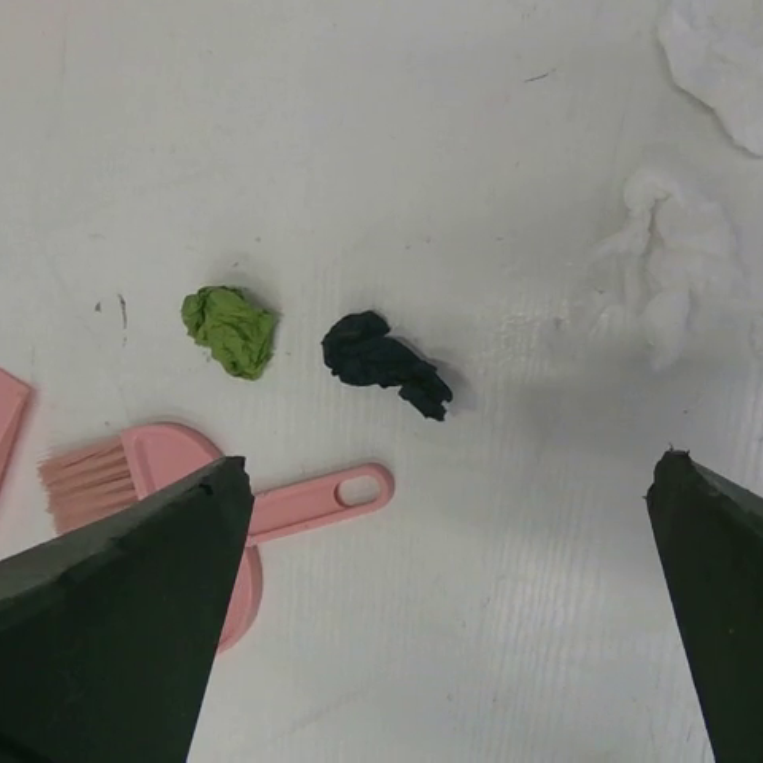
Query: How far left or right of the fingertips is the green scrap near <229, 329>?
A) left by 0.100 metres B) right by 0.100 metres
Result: A) left by 0.100 metres
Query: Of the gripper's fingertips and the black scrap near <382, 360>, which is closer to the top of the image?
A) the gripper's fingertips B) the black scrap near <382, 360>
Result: B) the black scrap near <382, 360>
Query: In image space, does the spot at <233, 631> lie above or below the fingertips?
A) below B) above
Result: A) below
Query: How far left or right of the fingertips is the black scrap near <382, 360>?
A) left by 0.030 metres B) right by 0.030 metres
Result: A) left by 0.030 metres
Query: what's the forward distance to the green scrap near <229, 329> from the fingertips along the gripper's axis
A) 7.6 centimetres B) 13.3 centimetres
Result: B) 13.3 centimetres
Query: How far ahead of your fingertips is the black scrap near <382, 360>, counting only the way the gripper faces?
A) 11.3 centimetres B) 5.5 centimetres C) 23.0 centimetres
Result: A) 11.3 centimetres
